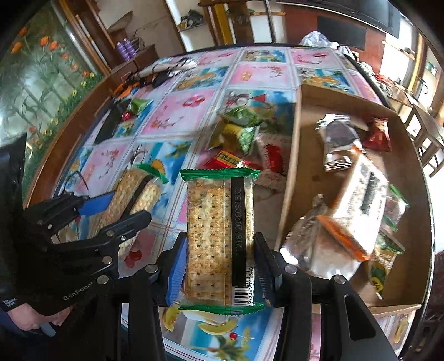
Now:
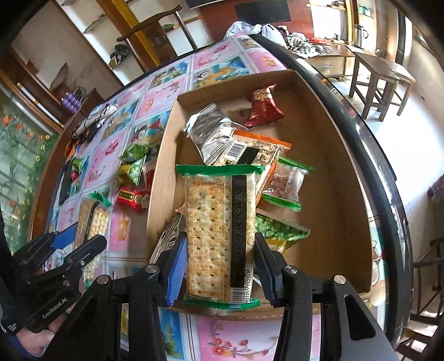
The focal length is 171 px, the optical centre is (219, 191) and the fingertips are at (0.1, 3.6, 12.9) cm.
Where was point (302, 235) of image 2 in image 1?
[400, 251]
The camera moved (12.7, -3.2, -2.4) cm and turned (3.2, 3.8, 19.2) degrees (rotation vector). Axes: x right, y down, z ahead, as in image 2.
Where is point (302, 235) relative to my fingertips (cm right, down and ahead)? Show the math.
In image 1: (400, 251)
Lens distortion: too large to triangulate
Depth by eye ≈ 12.5 cm
Right of the camera ≈ 6.9 cm
Down from the camera ≈ 3.6 cm
From the fingertips = (right, down, depth) - fingertips = (6.9, 3.6, 12.5) - (0.1, 3.6, 12.9) = (6.8, 0.0, -0.4) cm
Is that point where the fingertips would close? no
